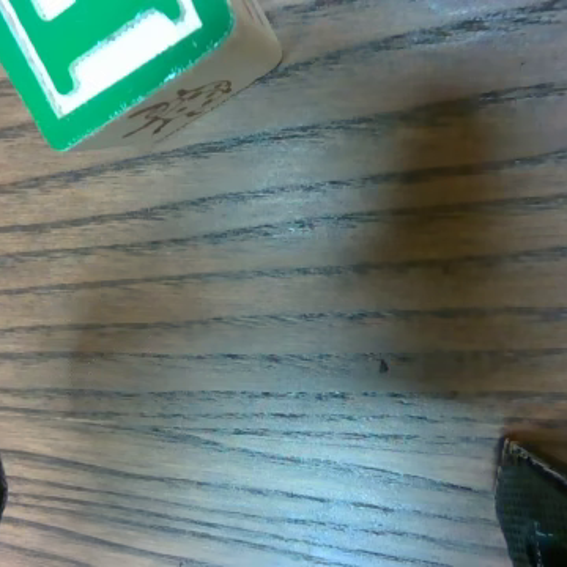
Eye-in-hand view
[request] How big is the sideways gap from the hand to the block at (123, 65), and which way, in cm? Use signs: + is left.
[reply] 1.5
